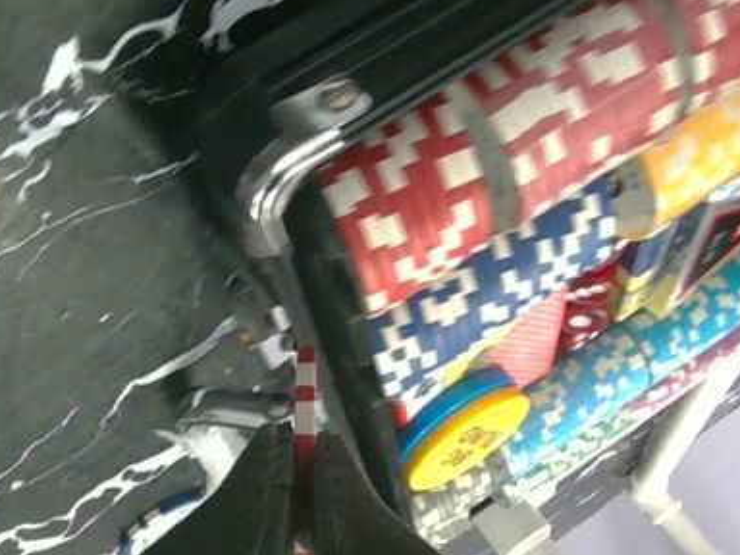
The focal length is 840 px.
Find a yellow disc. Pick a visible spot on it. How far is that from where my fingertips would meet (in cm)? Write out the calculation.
Where the fingertips would meet: at (301, 446), depth ≈ 14.9 cm
Yellow disc: at (484, 421), depth ≈ 27.6 cm
Ahead = object depth − fingertip depth = 27.6 − 14.9 = 12.7 cm
Right of the fingertips ≈ 5.9 cm
Down from the fingertips ≈ 0.7 cm
Total distance = √(ahead² + right² + down²) = √(12.7² + 5.9² + 0.7²) = 14.0 cm
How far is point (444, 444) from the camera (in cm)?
27.2
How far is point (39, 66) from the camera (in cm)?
13.5
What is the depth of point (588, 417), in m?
0.325
